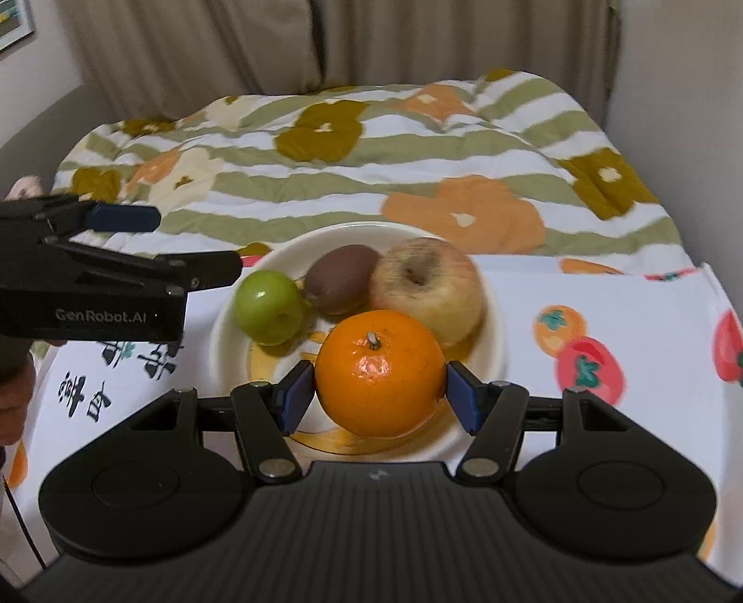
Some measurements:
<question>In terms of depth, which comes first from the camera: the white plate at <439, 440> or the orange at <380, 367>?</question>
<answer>the orange</answer>
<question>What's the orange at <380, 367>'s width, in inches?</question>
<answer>roughly 2.0 inches</answer>
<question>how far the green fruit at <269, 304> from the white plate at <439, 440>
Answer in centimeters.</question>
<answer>roughly 13.6 centimeters</answer>
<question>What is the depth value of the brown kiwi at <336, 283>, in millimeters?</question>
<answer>roughly 241 millimeters</answer>
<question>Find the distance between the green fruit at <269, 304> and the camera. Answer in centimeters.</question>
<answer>roughly 22.0 centimeters</answer>
